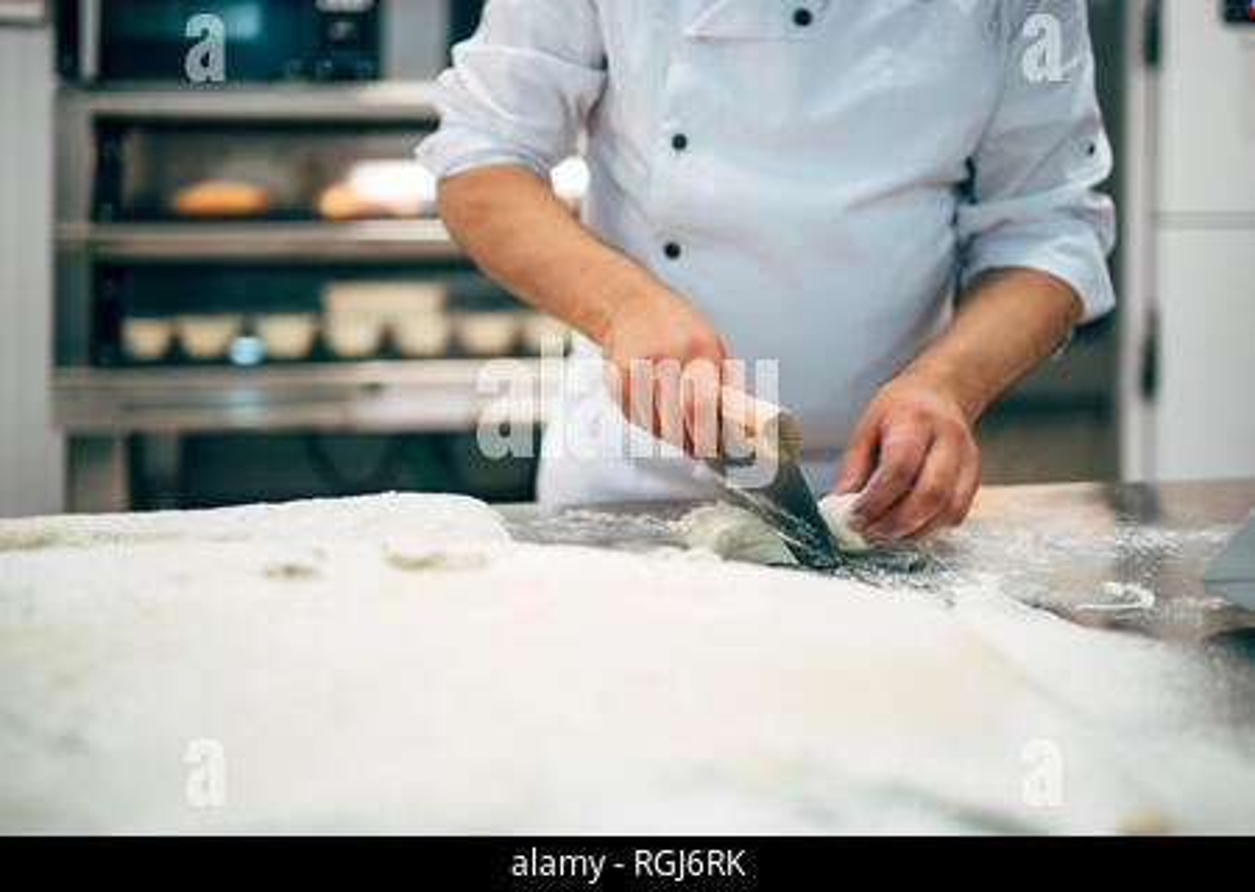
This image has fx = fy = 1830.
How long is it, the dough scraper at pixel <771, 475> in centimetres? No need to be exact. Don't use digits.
sixteen centimetres
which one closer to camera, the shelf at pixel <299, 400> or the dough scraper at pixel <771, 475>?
the dough scraper
